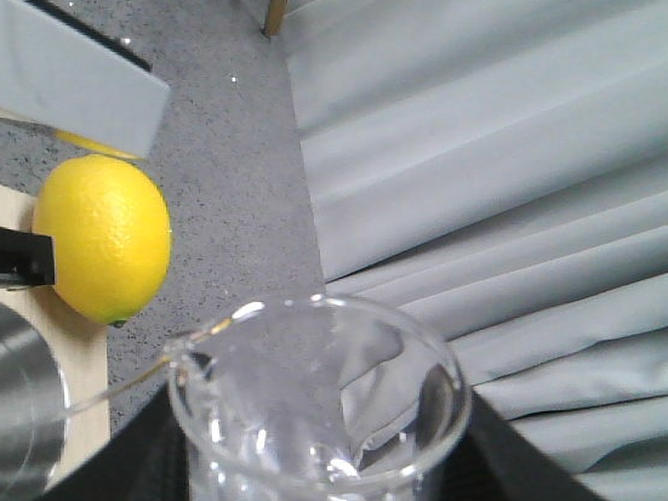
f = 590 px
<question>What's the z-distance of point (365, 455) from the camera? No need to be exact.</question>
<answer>13 centimeters.</answer>
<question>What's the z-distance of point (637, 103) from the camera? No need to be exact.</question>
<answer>56 centimeters.</answer>
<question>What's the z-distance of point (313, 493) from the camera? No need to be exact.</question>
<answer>8 centimeters.</answer>
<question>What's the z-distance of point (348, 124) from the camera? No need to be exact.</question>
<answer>72 centimeters.</answer>
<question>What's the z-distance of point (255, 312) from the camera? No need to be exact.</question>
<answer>12 centimeters.</answer>
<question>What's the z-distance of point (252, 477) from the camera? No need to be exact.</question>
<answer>8 centimeters.</answer>
